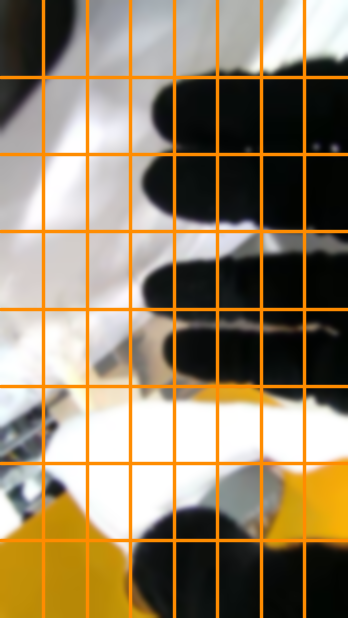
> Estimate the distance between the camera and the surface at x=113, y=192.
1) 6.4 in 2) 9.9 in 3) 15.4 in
1
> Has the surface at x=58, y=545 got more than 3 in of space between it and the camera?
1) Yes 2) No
1
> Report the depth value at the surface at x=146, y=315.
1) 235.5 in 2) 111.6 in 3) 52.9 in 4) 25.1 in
4
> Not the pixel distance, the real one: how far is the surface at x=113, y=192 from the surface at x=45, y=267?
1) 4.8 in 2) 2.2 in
2
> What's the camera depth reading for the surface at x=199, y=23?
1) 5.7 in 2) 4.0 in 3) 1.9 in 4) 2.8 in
2
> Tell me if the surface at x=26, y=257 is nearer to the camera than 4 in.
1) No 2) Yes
1
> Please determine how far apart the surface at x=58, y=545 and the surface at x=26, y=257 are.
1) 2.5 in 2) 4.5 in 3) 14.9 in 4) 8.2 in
2
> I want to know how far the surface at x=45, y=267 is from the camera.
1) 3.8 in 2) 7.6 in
2
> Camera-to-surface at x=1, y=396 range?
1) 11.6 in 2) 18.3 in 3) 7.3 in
2
